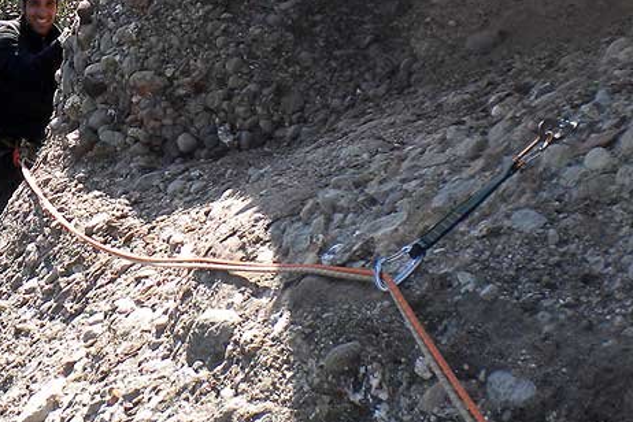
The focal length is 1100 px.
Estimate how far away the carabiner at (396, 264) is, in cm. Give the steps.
Opposite edges: (374, 279), (425, 253)
True span: about 20.1 cm
Span in the image = sqrt((425 - 374)^2 + (279 - 253)^2) = 57 px
Distance from the camera = focal length * true span / span in the image = 1100 * 20.1 / 57 = 387.9 cm
